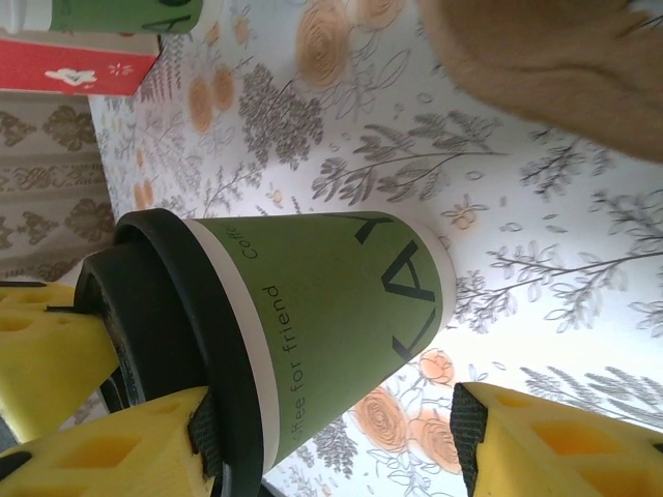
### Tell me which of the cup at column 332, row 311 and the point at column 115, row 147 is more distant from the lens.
point at column 115, row 147

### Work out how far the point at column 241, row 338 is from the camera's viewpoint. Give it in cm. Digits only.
9.2

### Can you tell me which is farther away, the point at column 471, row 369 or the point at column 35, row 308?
point at column 471, row 369

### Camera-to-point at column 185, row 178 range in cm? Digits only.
35.7

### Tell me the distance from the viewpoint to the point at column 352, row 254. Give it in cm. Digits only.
12.9

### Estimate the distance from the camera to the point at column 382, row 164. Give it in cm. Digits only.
18.2

